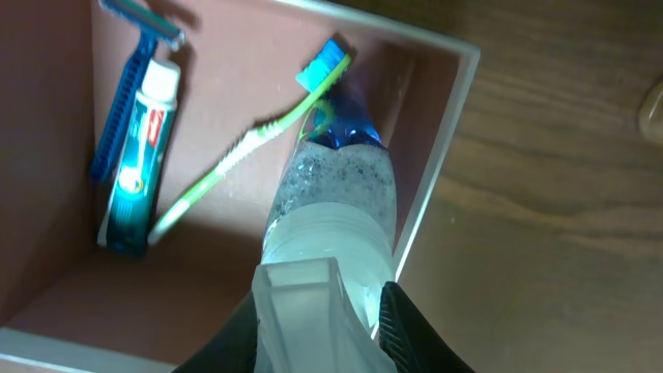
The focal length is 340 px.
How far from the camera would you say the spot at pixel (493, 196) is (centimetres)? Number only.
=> 22.2
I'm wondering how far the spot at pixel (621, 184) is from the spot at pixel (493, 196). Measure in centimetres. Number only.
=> 8.0
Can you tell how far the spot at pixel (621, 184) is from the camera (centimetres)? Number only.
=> 21.5
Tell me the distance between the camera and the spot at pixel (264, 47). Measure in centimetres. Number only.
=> 19.2
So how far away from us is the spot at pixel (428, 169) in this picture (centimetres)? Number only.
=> 12.9
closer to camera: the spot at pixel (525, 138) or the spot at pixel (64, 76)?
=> spot at pixel (64, 76)
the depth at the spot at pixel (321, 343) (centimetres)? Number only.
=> 6.8
